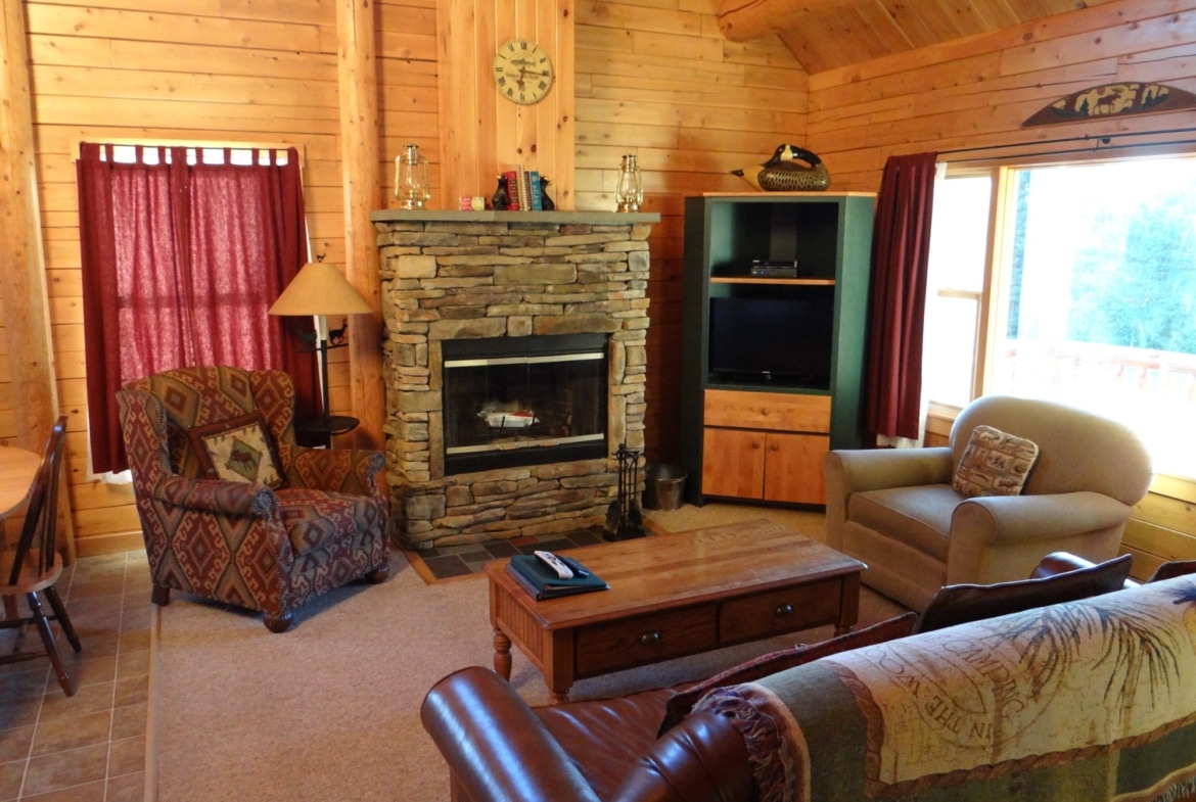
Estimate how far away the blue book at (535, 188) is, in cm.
458.6
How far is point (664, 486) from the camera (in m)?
5.262
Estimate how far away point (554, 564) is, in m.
2.914
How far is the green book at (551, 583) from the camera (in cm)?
284.4
